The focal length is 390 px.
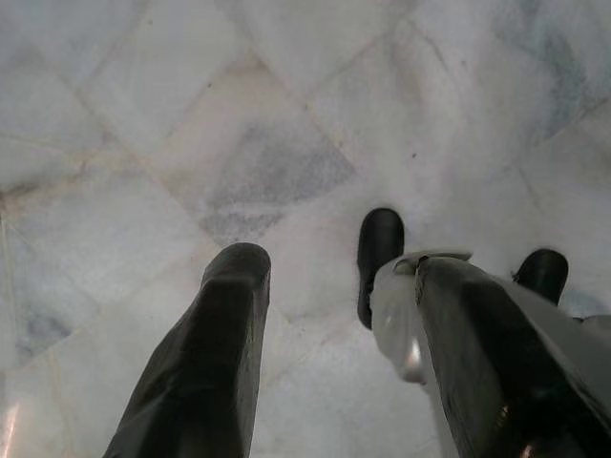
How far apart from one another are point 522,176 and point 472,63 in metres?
0.193

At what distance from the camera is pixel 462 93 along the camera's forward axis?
596mm

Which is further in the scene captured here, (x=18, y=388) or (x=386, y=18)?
(x=18, y=388)

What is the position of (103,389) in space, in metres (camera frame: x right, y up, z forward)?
(-0.369, -0.285, 0.689)

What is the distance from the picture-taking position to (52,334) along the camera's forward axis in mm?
677

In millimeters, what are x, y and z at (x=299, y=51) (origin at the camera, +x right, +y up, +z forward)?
(-18, 276, 597)

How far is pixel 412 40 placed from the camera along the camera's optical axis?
58.8cm

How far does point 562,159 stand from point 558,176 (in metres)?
0.026

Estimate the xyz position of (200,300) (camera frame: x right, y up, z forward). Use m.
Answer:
(-0.022, -0.014, 0.078)

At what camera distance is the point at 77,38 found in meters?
0.608

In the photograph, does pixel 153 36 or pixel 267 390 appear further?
pixel 267 390

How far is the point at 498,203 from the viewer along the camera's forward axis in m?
0.616

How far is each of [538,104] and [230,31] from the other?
0.487 metres

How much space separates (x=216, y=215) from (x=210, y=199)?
0.027 m

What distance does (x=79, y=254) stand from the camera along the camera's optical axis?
667 millimetres

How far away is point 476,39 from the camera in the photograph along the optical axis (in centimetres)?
58.5

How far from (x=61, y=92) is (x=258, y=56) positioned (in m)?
0.325

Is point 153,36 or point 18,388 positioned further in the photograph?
point 18,388

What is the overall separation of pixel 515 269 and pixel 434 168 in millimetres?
211

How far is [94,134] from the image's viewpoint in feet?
2.071

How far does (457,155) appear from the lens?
609 millimetres
